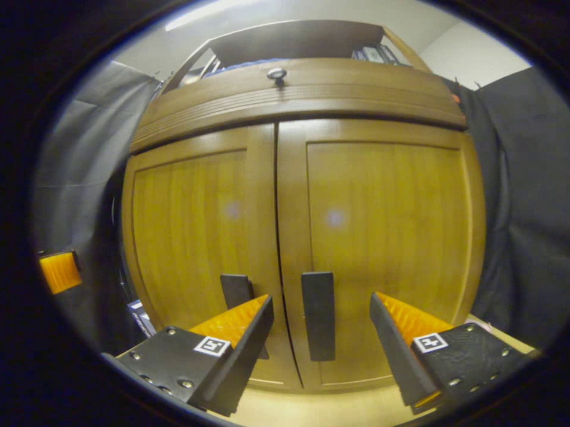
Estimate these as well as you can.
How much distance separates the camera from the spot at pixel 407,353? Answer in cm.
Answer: I'd estimate 5.1 cm.
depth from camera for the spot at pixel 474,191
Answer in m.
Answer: 0.158 m.
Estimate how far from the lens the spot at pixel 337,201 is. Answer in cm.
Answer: I'd say 19.4 cm.
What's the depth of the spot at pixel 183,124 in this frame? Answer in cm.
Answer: The depth is 22.3 cm.
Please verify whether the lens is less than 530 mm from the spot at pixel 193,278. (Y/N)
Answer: Y
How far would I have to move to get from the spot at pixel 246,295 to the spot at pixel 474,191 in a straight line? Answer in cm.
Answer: I get 31.6 cm.
